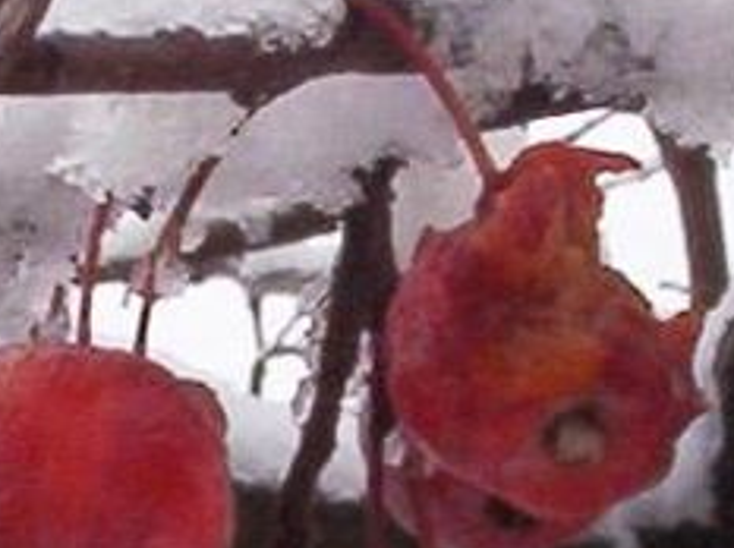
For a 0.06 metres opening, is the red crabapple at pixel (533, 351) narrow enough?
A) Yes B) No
A
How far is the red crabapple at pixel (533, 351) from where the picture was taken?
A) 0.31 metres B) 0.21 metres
A
